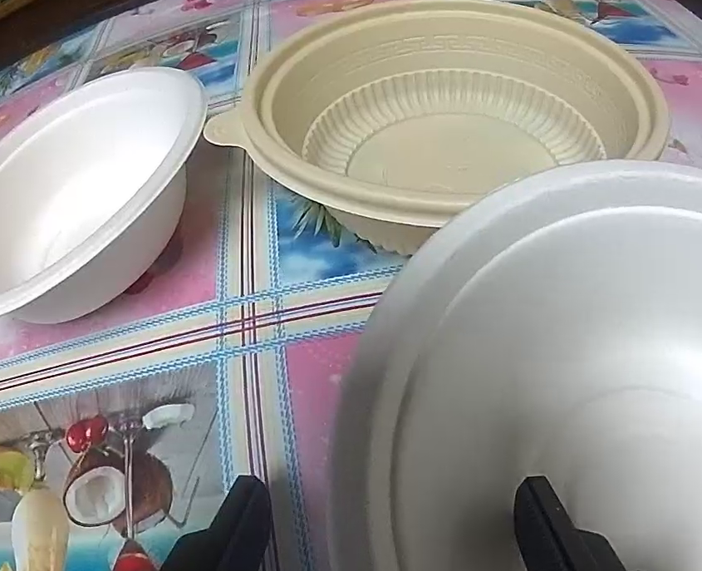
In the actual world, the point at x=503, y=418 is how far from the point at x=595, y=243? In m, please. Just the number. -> 0.05
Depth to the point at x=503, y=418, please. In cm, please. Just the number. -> 11
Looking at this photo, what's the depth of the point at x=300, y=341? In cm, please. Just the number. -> 16
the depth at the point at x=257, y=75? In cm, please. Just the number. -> 17
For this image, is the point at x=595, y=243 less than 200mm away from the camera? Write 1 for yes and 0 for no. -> 1
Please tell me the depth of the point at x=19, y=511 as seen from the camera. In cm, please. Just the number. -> 13
